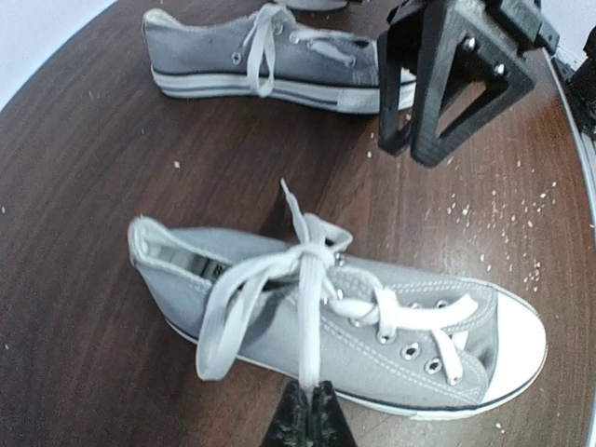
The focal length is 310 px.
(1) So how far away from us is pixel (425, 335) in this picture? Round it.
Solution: 14 cm
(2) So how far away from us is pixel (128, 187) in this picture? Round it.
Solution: 21 cm
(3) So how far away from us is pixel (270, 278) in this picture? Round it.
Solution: 14 cm
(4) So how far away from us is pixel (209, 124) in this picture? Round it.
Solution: 24 cm
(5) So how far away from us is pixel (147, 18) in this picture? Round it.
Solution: 19 cm
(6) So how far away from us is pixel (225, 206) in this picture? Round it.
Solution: 21 cm
